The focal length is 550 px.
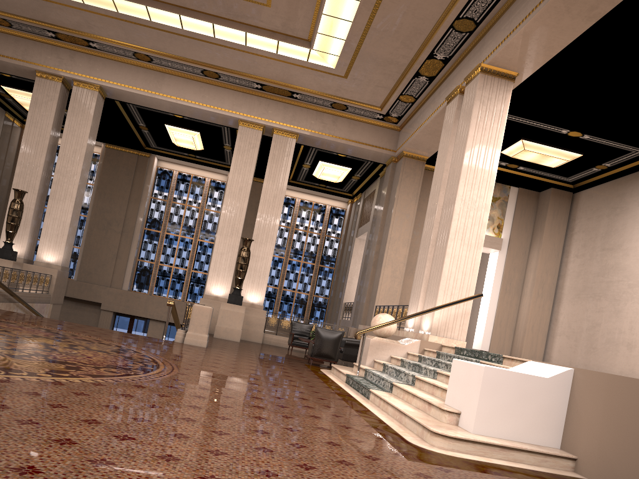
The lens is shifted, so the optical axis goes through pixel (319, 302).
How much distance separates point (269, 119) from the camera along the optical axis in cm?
1622

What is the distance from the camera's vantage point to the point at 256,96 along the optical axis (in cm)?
1616

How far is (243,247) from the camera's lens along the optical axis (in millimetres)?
14909

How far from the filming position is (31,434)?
3.04 metres

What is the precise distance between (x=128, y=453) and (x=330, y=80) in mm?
13486

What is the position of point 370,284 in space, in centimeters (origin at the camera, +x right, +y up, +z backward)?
(155, 54, -1675)

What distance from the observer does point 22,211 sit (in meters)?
14.2

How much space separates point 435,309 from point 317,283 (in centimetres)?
1451

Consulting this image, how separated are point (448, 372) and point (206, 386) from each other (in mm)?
3569

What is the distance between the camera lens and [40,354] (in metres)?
5.98

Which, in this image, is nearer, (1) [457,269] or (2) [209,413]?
(2) [209,413]

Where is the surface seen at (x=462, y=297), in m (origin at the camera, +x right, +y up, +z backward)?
(2.70, 0.10, -10.40)

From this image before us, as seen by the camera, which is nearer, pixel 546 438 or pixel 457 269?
pixel 546 438

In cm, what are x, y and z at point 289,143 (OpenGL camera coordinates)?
(-91, 477, -1645)

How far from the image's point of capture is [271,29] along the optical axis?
507 inches

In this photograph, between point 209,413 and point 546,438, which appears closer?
point 209,413

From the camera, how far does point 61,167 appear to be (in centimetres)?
1557

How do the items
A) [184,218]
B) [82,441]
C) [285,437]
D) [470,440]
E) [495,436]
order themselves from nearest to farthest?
[82,441]
[285,437]
[470,440]
[495,436]
[184,218]

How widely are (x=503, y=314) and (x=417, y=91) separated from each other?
739cm

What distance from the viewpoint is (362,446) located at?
4.45 meters

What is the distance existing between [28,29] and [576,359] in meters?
17.5

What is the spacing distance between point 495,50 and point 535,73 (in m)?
0.96

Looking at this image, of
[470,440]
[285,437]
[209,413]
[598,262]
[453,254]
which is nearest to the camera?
[285,437]
